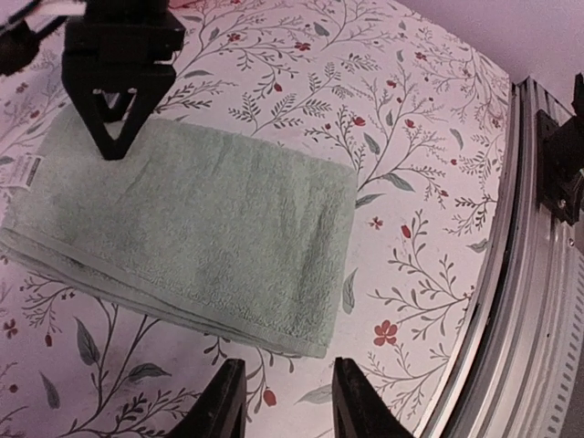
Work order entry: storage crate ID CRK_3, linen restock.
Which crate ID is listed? The listed crate ID is CRK_3.
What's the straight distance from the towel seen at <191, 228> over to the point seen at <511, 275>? roughly 0.275 meters
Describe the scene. A folded, pale grey-green cloth lies on a light surface printed with leafy branches and small red flowers. Black gripper parts show at the top left and along the bottom edge. A ridged, shiny edge runs down the right side, with another dark object beside it.
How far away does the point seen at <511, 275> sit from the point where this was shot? I'd say 0.234 meters.
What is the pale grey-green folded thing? A folded towel or cloth.
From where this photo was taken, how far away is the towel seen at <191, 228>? Depth: 0.189 meters.
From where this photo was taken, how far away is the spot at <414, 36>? The depth is 0.368 meters.
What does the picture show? A wrist or gripper camera view of a folded cloth on a floral-patterned surface, with black gripper parts around it.
